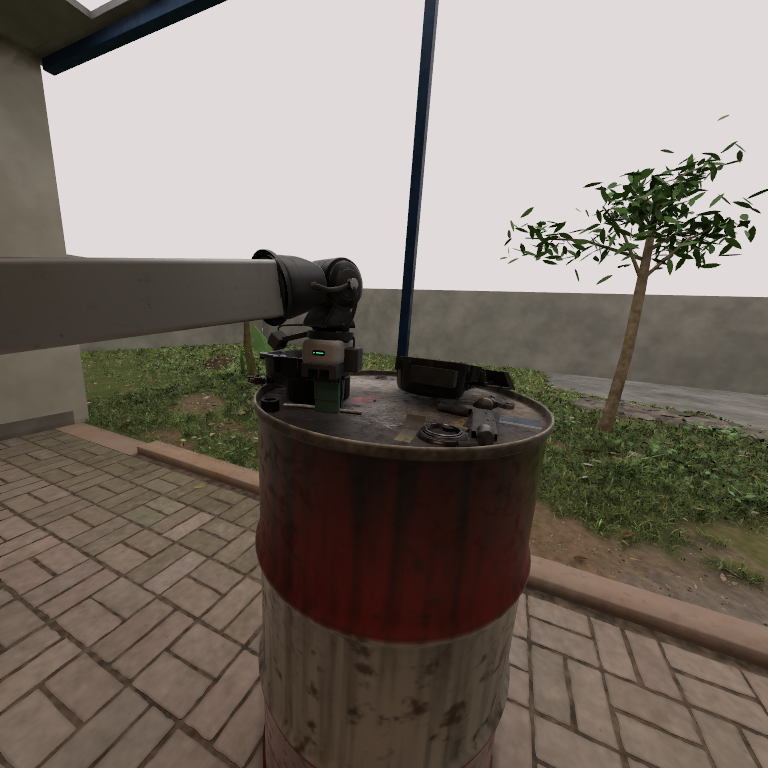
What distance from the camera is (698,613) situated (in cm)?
113.7

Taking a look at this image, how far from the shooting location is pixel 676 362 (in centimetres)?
672.2

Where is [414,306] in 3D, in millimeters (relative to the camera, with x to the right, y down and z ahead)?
(856, -2175, 8736)

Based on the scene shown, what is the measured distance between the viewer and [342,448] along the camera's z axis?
0.396 meters

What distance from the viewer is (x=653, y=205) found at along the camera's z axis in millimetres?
2831

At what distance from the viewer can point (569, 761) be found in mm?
763

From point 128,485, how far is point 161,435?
0.812m

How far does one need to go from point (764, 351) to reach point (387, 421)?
9442 mm

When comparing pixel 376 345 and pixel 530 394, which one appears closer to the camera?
pixel 530 394

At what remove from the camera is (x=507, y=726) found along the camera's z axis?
0.822 metres

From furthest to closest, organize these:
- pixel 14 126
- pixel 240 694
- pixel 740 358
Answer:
pixel 740 358, pixel 14 126, pixel 240 694

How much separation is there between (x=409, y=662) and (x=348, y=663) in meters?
0.092

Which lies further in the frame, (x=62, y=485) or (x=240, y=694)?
(x=62, y=485)

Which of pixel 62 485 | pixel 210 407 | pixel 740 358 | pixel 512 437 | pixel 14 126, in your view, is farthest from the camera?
pixel 740 358

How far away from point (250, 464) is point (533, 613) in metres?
1.743

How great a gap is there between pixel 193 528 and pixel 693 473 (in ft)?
10.989

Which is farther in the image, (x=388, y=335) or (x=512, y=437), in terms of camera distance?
(x=388, y=335)

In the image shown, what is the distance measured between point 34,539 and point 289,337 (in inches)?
70.53

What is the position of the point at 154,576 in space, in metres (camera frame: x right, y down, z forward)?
(-0.896, 0.752, 1.215)

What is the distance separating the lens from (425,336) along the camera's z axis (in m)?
8.755

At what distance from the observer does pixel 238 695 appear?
2.799ft

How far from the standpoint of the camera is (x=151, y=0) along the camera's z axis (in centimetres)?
174.3

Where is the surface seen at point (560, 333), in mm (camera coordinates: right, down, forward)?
(4237, -1212, 7472)
